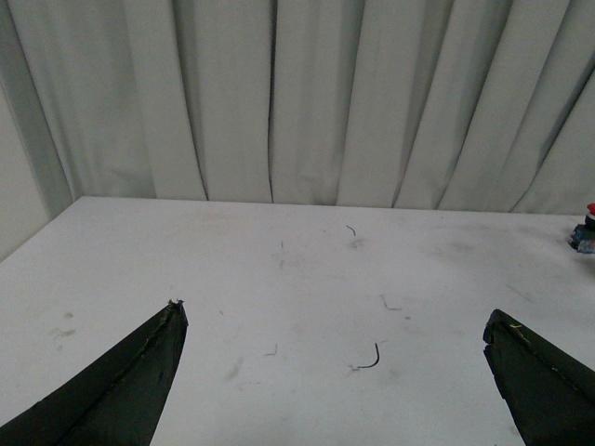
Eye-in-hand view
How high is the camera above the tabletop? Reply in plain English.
The lens's height over the tabletop is 32.7 cm.

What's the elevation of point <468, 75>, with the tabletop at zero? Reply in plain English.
Point <468, 75> is 24.6 cm above the tabletop.

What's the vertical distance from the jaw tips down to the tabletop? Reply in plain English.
The fingertips are 25.6 cm off the tabletop.

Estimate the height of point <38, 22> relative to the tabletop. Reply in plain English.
Measured up from the tabletop, point <38, 22> is at 29.5 cm.

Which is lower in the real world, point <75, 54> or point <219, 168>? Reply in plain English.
Of point <75, 54> and point <219, 168>, point <219, 168> is lower.

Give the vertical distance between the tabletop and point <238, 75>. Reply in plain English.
Measured up from the tabletop, point <238, 75> is at 23.4 cm.

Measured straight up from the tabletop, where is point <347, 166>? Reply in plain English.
Point <347, 166> is 9.1 cm above the tabletop.

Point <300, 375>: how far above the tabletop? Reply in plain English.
Relative to the tabletop, the height of point <300, 375> is 0.0 cm.

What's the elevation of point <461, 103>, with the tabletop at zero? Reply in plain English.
Measured up from the tabletop, point <461, 103> is at 20.5 cm.

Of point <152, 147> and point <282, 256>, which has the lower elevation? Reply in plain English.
The one that's lower is point <282, 256>.

